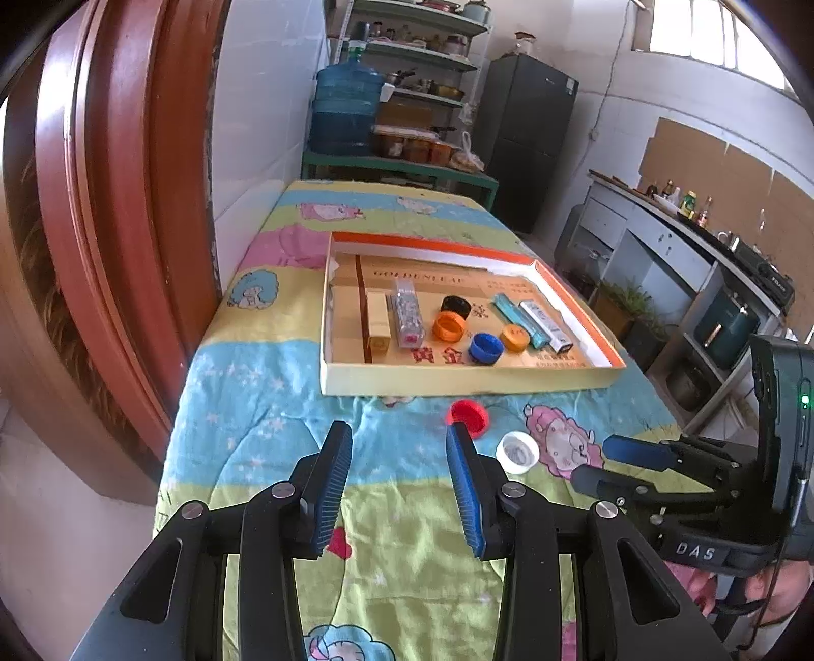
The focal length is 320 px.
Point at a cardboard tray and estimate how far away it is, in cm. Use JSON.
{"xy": [535, 372], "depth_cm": 24.1}
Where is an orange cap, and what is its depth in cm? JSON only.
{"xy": [447, 327], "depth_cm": 30.3}
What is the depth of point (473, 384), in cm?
23.7
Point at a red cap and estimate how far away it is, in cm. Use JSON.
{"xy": [467, 412], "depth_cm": 22.9}
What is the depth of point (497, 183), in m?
1.165
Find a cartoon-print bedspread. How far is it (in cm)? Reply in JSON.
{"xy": [397, 588], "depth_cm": 13.2}
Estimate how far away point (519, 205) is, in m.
2.190
